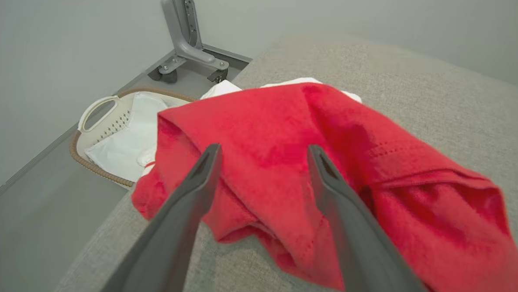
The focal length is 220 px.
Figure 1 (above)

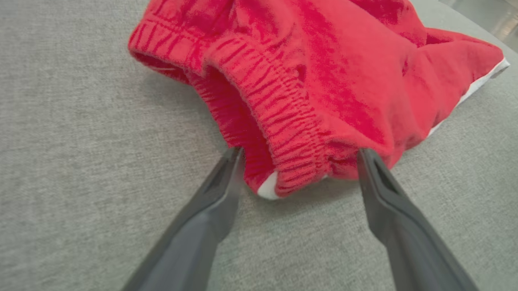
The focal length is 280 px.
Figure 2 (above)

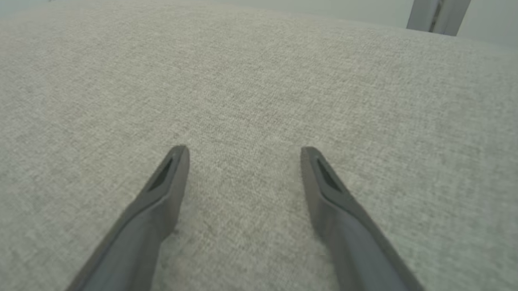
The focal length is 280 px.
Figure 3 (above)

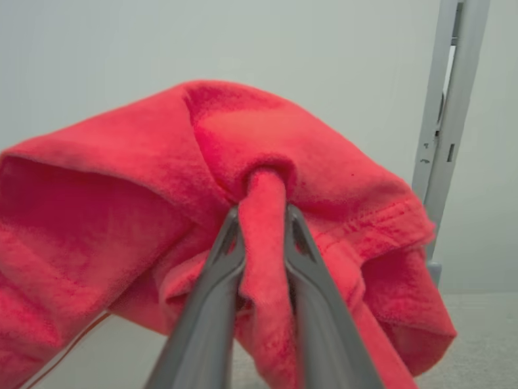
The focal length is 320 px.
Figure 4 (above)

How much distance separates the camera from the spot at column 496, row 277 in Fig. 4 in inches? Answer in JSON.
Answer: {"estimate_in": 27.1}
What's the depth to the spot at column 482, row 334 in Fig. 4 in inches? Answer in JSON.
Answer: {"estimate_in": 13.8}
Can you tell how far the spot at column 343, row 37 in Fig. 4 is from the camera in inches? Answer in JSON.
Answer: {"estimate_in": 20.5}
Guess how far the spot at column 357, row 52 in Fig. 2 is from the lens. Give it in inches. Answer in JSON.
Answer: {"estimate_in": 4.8}
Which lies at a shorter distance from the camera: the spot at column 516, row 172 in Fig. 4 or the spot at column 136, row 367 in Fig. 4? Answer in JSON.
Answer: {"estimate": "spot at column 136, row 367 in Fig. 4"}
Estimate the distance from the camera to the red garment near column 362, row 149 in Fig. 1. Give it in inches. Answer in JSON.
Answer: {"estimate_in": 4.8}
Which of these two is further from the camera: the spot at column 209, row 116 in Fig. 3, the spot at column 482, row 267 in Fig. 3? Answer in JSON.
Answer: {"estimate": "spot at column 209, row 116 in Fig. 3"}
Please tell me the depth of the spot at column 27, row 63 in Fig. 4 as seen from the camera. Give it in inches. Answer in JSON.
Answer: {"estimate_in": 21.1}
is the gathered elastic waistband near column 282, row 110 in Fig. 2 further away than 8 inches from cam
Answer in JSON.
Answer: {"estimate": false}
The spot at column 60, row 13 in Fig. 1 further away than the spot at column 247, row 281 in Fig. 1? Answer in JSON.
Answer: {"estimate": true}
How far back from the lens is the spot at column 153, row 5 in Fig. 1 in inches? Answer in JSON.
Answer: {"estimate_in": 22.6}
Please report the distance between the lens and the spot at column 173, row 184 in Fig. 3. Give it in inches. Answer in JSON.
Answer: {"estimate_in": 3.4}
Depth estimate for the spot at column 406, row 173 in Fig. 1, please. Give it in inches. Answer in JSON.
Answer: {"estimate_in": 4.1}
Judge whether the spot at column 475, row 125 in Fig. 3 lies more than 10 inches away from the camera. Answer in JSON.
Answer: {"estimate": false}
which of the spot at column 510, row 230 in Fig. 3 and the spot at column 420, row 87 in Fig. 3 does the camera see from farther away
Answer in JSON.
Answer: {"estimate": "spot at column 420, row 87 in Fig. 3"}
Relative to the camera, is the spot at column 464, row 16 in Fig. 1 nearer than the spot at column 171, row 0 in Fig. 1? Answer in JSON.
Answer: {"estimate": true}
